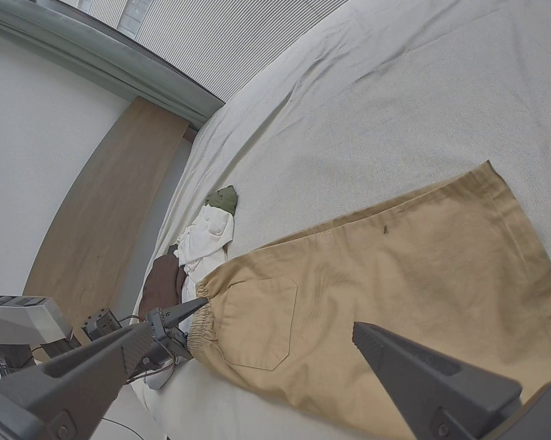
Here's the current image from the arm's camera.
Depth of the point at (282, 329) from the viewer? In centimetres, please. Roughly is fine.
25 cm.
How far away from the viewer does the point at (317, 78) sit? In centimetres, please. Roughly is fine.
50 cm.
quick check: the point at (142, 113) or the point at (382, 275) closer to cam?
The point at (382, 275).
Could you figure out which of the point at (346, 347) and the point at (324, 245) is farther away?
The point at (324, 245).
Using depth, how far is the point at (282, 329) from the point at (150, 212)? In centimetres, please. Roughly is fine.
100 cm.
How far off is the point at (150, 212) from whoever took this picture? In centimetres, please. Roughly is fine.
99 cm.
